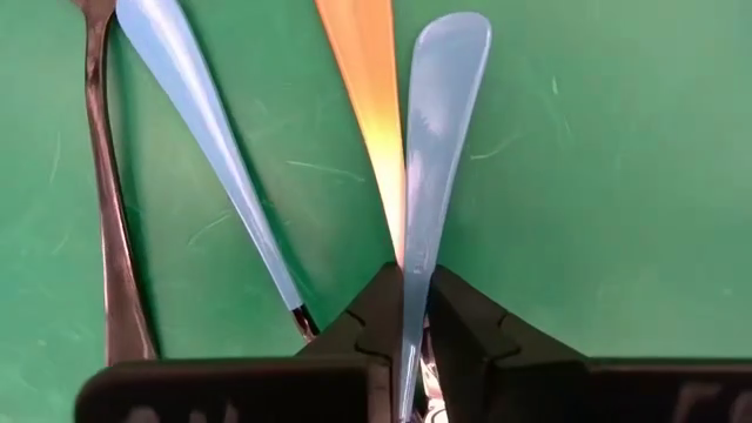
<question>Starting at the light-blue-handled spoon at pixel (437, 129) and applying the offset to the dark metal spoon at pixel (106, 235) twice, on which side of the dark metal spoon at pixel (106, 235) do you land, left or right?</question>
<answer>left</answer>
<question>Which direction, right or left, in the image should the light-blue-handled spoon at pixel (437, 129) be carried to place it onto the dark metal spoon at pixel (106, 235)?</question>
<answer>left</answer>
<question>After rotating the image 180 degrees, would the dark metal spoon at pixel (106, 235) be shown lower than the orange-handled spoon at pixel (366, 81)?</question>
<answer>no</answer>
